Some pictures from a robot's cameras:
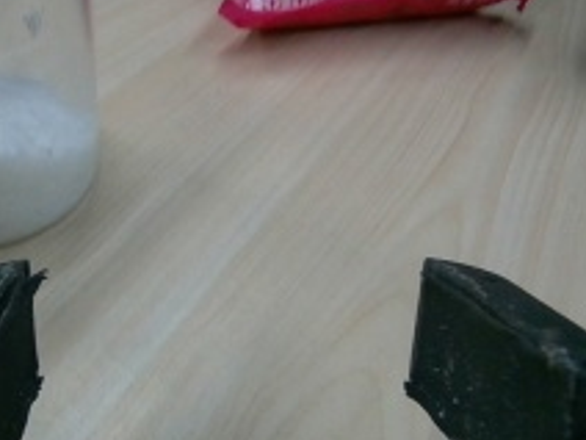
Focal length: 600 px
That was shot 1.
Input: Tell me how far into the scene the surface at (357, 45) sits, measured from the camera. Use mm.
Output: 290 mm
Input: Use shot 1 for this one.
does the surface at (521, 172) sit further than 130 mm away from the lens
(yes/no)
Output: yes
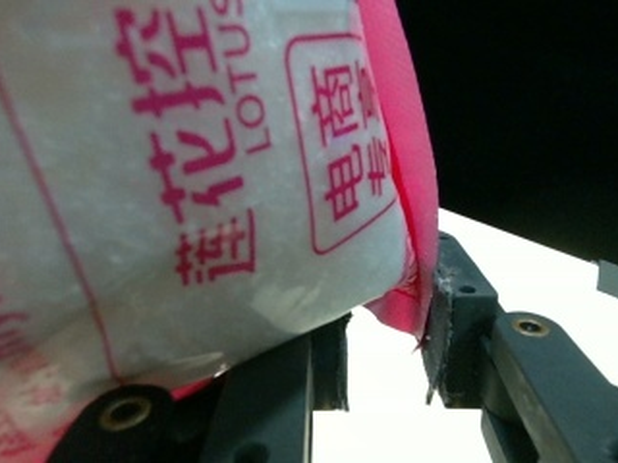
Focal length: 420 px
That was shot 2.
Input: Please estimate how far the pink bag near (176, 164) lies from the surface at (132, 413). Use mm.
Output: 36 mm
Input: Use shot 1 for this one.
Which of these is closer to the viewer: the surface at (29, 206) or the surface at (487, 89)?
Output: the surface at (29, 206)
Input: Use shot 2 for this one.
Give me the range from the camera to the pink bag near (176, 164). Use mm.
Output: 52 mm
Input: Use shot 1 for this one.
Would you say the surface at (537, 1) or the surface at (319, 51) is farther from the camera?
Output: the surface at (537, 1)
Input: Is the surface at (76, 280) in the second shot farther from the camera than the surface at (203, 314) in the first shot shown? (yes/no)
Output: no
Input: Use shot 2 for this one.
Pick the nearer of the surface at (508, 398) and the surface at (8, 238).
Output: the surface at (8, 238)
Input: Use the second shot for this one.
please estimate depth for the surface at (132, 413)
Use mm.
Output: 60 mm
